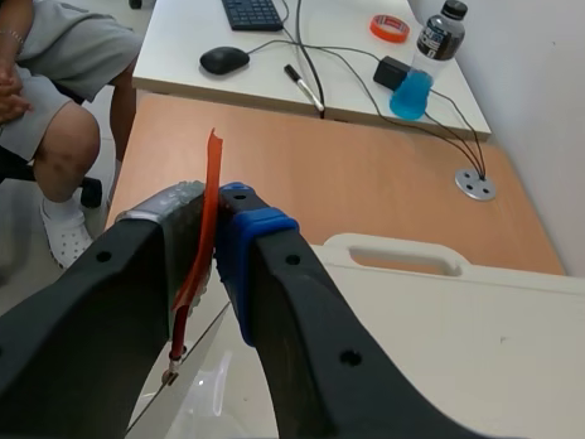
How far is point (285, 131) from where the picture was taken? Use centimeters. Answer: Point (285, 131) sits about 84.2 centimeters away.
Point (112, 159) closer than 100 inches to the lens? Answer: yes
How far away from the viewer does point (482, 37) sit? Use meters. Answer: Roughly 1.068 meters.
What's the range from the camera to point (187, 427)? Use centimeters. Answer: Depth: 31.0 centimeters.
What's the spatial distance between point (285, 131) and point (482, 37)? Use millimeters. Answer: Straight line: 538 millimeters.
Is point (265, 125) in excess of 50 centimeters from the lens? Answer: yes
